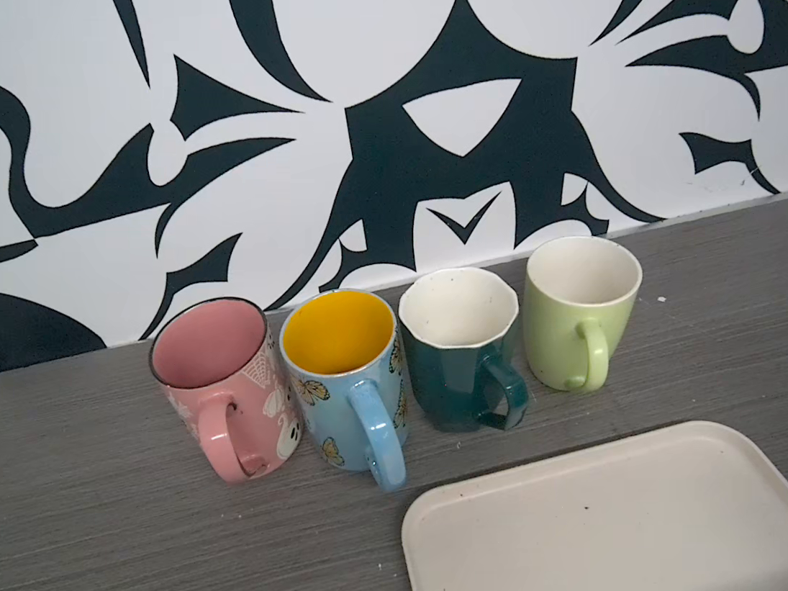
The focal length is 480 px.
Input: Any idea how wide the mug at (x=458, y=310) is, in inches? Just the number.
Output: 2.9
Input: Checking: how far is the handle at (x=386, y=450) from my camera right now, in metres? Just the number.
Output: 0.310
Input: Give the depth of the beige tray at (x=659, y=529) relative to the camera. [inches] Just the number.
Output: 13.3
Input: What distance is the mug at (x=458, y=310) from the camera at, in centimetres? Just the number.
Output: 38.7
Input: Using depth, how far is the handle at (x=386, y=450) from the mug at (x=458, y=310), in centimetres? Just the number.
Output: 13.4
